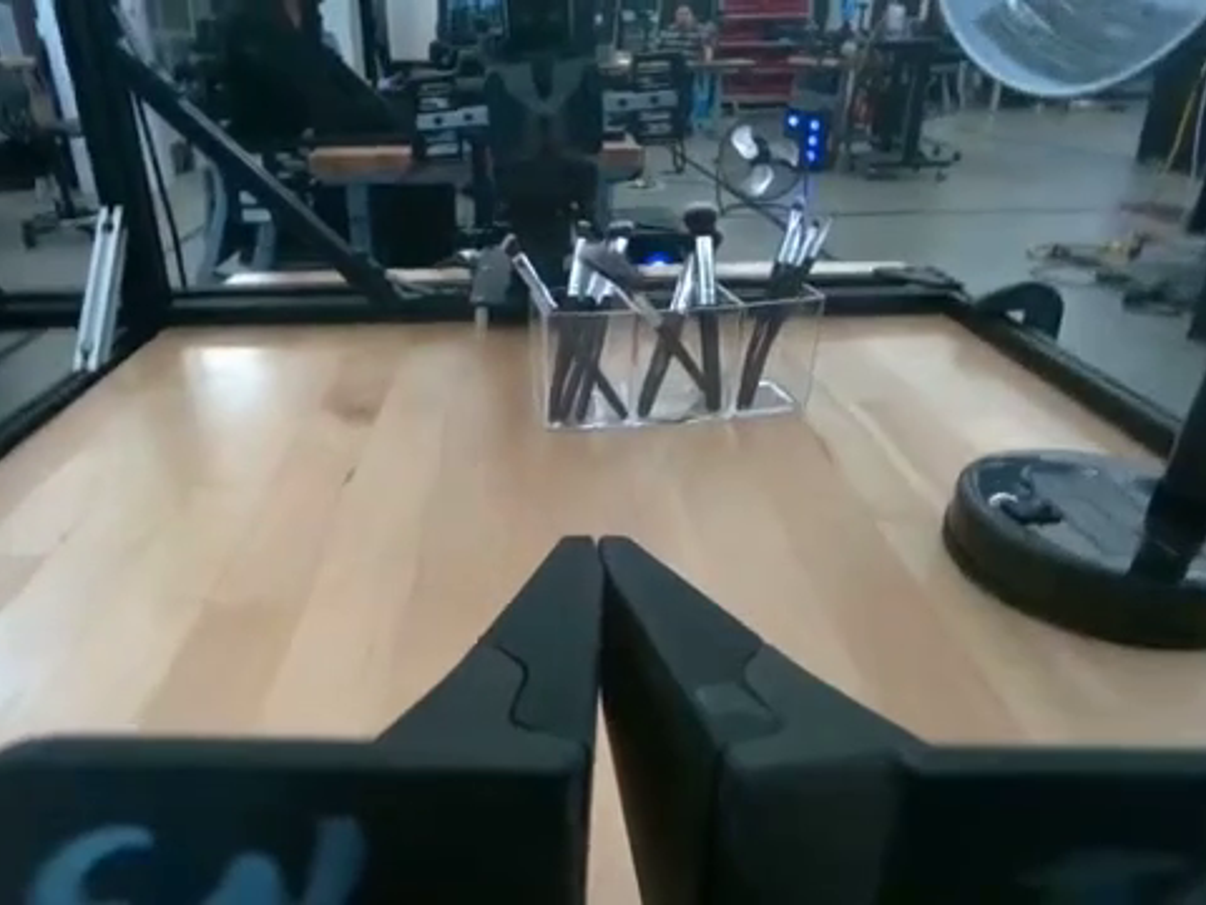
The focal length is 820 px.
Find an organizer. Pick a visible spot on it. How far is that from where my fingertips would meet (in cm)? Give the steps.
Where the fingertips would meet: pixel (594, 594), depth ≈ 10.9 cm
Organizer: pixel (626, 385), depth ≈ 53.8 cm
Ahead = object depth − fingertip depth = 53.8 − 10.9 = 42.9 cm
Right of the fingertips ≈ 6.3 cm
Down from the fingertips ≈ -6.4 cm
Total distance = √(ahead² + right² + down²) = √(42.9² + 6.3² + (-6.4)²) = 43.8 cm
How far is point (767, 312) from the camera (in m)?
0.548
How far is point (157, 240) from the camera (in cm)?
71.4
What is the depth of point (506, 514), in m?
0.442
